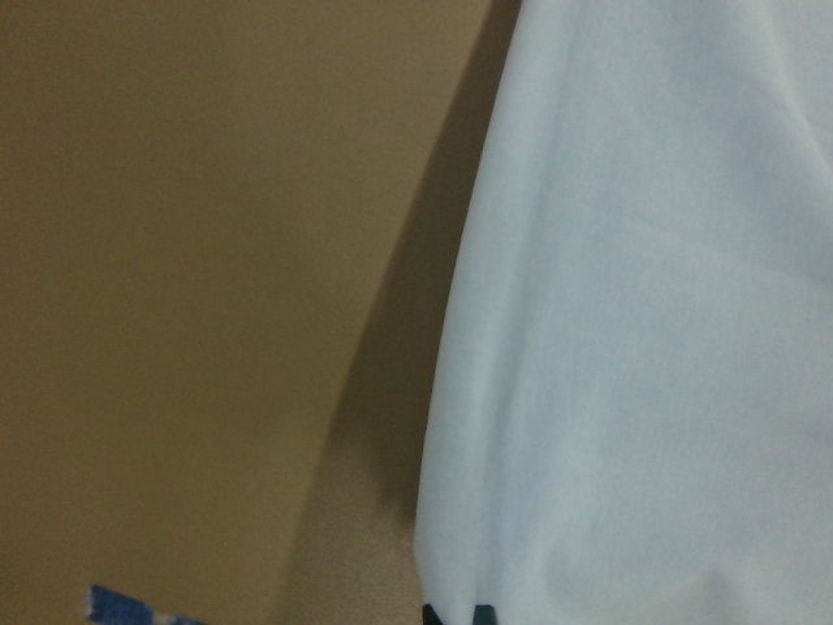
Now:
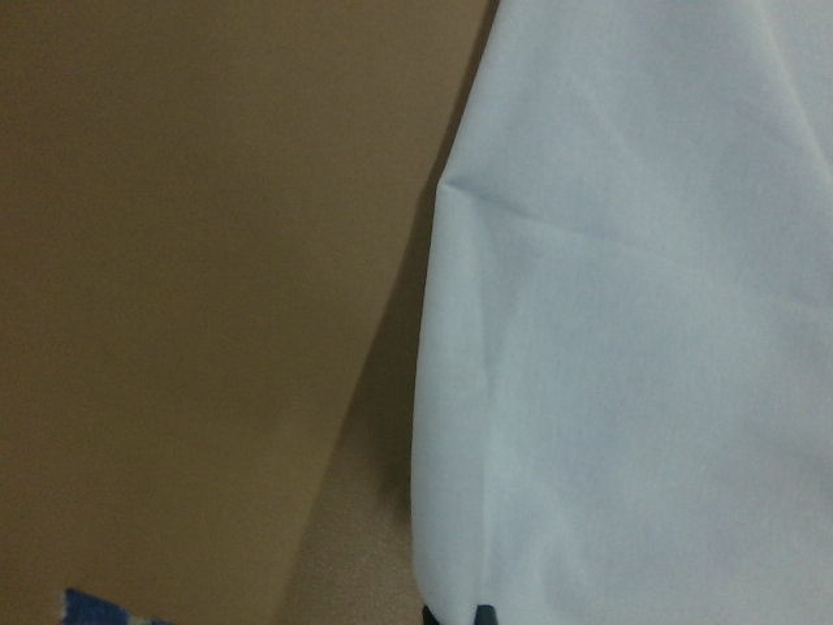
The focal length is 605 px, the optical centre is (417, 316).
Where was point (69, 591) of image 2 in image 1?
[95, 589]
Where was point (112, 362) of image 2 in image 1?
[138, 359]
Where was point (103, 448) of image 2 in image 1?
[129, 445]
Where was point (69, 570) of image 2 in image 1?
[95, 567]
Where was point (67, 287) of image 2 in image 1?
[93, 283]
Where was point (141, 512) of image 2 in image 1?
[166, 509]
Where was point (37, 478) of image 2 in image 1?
[63, 475]
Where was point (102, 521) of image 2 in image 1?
[127, 518]
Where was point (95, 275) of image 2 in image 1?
[121, 272]
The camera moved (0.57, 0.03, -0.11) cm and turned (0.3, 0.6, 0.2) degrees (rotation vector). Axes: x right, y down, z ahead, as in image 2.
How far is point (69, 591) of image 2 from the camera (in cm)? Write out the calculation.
In image 1: (95, 589)
Lens distortion: small
With the camera's turn undone = (95, 589) rotated by (-0.3, -0.6, -0.2) degrees = (87, 596)
Shift in x = 87 - 69 = 18 px
Pixels from centre = 87 - 417 = -330 px
Depth = (focal length * move right - pixels from centre * move ahead) / shift = (605 * 0.57 - (-330) * (-0.11)) / 18 = (344.85 - 36.3) / 18 = 308.55 / 18 = 17.1 cm
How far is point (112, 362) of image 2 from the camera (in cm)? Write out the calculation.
In image 1: (138, 359)
Lens distortion: small
With the camera's turn undone = (138, 359) rotated by (-0.3, -0.6, -0.2) degrees = (130, 363)
Shift in x = 130 - 112 = 18 px
Pixels from centre = 130 - 417 = -287 px
Depth = (focal length * move right - pixels from centre * move ahead) / shift = (605 * 0.57 - (-287) * (-0.11)) / 18 = (344.85 - 31.57) / 18 = 313.28 / 18 = 17.4 cm
